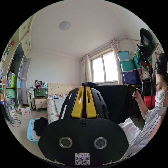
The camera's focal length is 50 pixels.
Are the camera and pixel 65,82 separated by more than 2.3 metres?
yes
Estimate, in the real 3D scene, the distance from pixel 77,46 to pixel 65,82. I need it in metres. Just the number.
3.14
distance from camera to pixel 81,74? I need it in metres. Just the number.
4.80
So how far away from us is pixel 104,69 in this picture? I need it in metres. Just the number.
3.47
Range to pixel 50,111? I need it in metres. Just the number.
0.97
